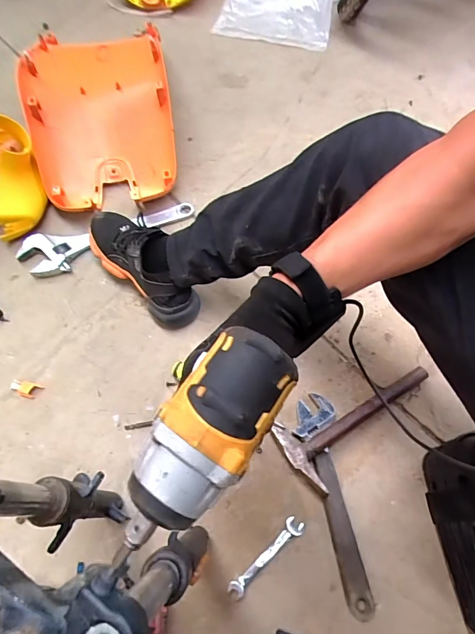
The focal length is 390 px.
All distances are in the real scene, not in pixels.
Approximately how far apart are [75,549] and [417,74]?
132.4cm

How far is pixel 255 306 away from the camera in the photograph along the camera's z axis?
12.11 inches

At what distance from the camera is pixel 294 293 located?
30.6 cm

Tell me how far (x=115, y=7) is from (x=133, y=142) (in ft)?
2.491

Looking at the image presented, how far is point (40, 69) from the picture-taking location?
2.956 ft

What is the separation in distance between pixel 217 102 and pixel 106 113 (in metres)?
0.298

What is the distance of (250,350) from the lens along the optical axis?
9.11 inches

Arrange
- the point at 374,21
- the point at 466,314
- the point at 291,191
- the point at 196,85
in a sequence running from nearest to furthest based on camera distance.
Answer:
1. the point at 466,314
2. the point at 291,191
3. the point at 196,85
4. the point at 374,21

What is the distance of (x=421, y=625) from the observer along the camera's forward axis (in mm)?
499

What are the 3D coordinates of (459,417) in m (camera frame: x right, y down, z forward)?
(0.358, 0.163, 0.627)

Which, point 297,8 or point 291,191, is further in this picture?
point 297,8

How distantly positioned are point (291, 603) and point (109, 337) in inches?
19.43

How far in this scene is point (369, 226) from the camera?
307mm

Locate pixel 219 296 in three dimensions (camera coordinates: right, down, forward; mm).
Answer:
(-34, -38, 741)

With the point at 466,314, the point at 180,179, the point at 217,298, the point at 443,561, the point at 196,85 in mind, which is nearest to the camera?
the point at 466,314

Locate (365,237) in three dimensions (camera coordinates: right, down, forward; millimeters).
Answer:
(101, -63, 307)

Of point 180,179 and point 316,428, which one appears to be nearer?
point 316,428

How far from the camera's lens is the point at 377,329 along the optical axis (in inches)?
28.02

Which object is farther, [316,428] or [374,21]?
[374,21]

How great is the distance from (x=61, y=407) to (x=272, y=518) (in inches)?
14.87

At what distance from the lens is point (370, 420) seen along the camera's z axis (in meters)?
0.628

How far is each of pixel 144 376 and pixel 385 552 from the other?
1.459 feet

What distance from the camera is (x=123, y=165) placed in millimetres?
882
